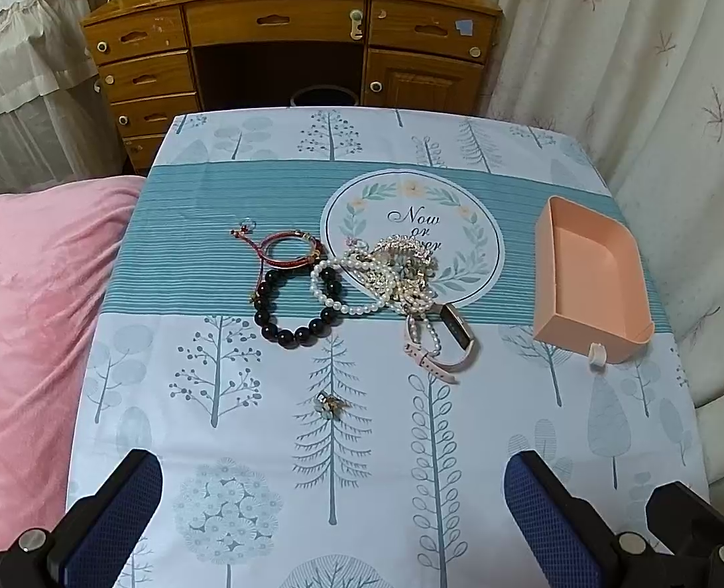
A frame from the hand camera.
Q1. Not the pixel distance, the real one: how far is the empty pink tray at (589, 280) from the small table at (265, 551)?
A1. 443 millimeters

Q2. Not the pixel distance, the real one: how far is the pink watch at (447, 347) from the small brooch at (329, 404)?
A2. 122 millimeters

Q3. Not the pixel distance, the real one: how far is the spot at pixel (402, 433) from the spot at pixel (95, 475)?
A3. 274 millimeters

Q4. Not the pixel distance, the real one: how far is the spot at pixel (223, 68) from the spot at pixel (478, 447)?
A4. 1357 millimeters

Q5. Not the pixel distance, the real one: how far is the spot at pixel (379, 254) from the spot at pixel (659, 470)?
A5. 381 millimeters

